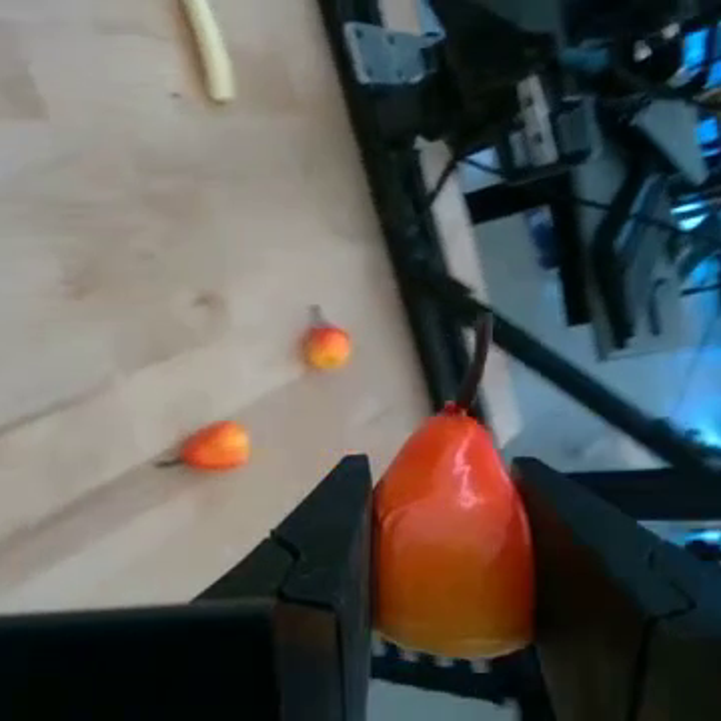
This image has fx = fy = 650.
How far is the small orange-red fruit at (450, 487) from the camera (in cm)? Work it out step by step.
True size: about 2.0 cm
Endpoints: (377, 487), (515, 487)
Size in the image = 515 - 377 = 138 px
Depth = focal length * true size / size in the image = 650 * 2.0 / 138 = 9.4 cm
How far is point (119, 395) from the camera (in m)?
0.352
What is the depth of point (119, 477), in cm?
34.6
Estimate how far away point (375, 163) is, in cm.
57.7
